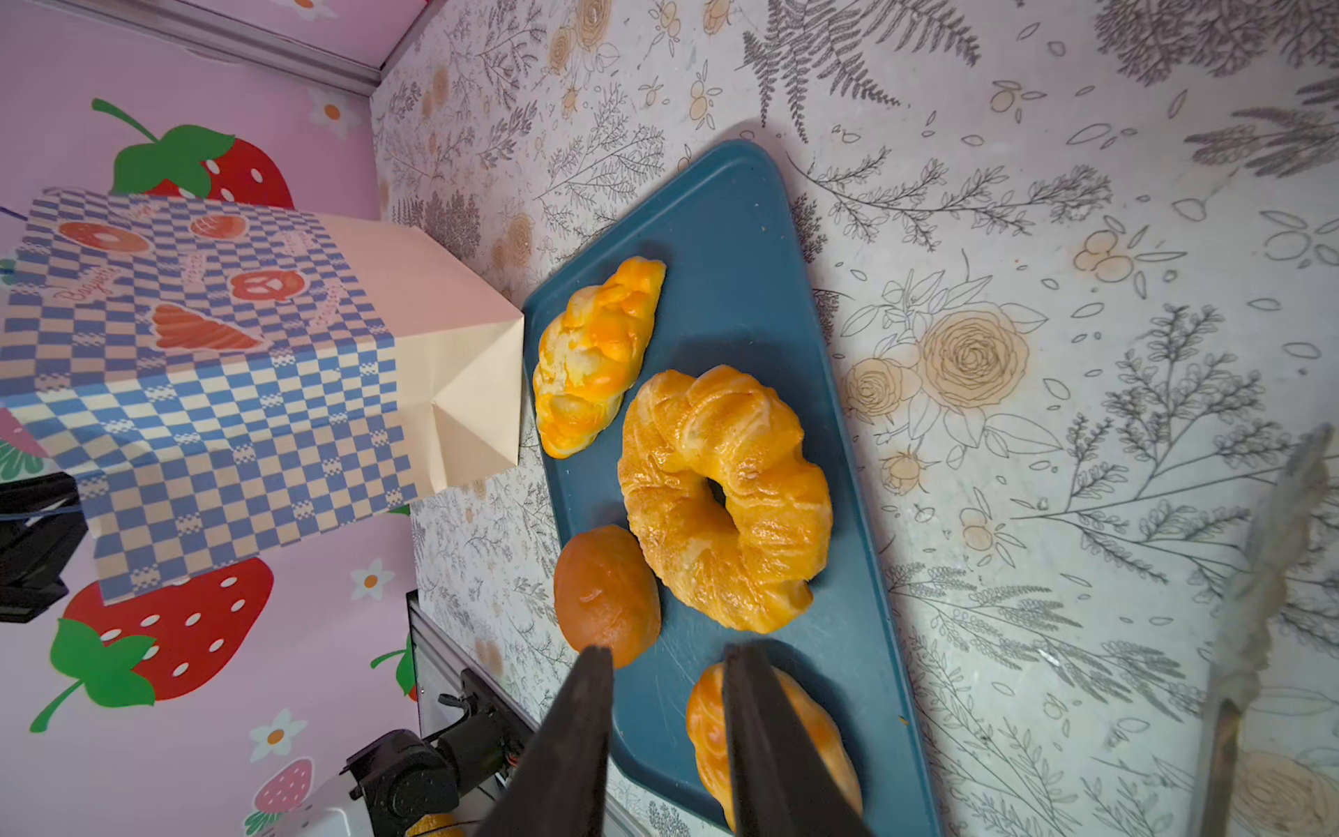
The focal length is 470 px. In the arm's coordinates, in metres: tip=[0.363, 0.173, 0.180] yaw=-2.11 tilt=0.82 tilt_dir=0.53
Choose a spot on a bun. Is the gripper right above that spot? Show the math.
Bun: pixel (607, 586)
Spot straight below the gripper: (917, 503)
Gap right in the image ~ -0.176 m
Gap up in the image ~ -0.081 m
Image right, in the arm's axes = (cos(yaw), sin(yaw)) = (cos(-2.11), sin(-2.11)) = (-0.513, -0.858)
Image up, in the arm's axes = (-sin(yaw), cos(yaw)) = (0.858, -0.513)
Move = gap right * image right + gap up * image up = -0.176 * (-0.513, -0.858) + (-0.081) * (0.858, -0.513) = (0.021, 0.193) m
Goal = tip + move = (0.363, 0.173) + (0.021, 0.193) = (0.384, 0.366) m
Distance to move = sqrt(0.021**2 + 0.193**2) = 0.194 m
Lined up (within 0.02 m)? 0.194 >= 0.02, so no
